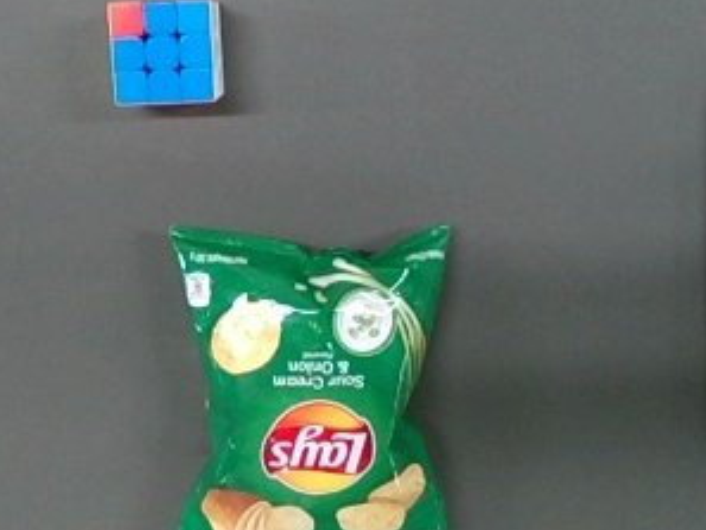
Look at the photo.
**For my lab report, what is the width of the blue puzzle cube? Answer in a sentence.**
I'd say 6.0 cm.

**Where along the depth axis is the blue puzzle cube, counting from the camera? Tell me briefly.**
Approximately 49.6 cm.

